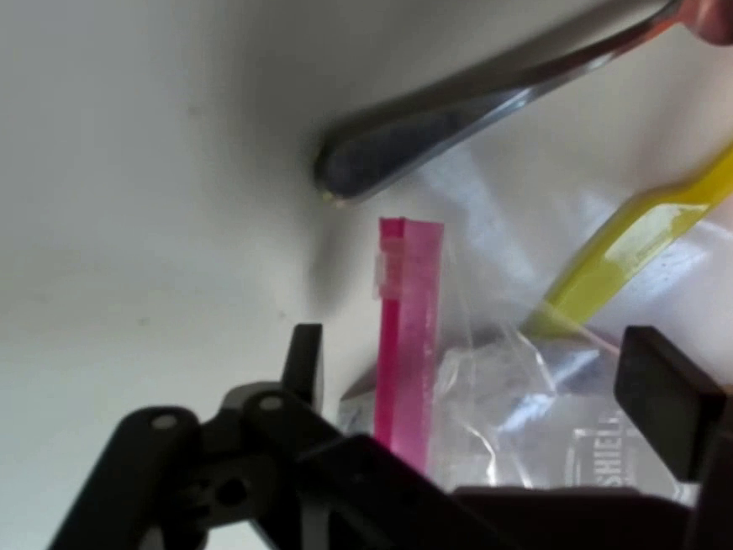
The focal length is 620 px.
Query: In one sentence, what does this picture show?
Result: It shows a black gripper over a clear plastic bag on a pale surface, with a metal utensil and a yellow object nearby.
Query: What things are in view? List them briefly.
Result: Clear bag with pink strip, metal utensil, yellow handled object, black gripper
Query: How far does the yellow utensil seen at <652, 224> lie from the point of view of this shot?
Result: 0.204 meters.
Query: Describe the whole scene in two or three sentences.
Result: A black gripper reaches over a pale surface, with a clear plastic bag that has a pink zip strip between its fingers. A shiny metal utensil lies above the bag, and a yellow object with a smooth handle is off to the right.
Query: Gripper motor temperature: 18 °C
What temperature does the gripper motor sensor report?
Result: 18 °C
